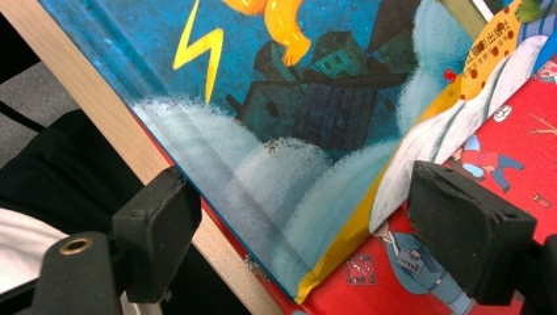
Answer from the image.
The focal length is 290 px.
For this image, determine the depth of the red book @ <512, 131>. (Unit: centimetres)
11.6 centimeters
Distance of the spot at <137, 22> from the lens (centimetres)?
8.0 centimeters
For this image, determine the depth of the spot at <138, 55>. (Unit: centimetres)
8.0 centimeters
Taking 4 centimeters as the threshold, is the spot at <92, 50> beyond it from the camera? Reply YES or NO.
YES
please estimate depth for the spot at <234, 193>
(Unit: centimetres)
8.8 centimeters
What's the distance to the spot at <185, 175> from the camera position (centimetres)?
8.4 centimeters
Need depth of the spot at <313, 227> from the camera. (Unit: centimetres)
9.7 centimeters
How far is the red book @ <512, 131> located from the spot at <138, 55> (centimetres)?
14.2 centimeters
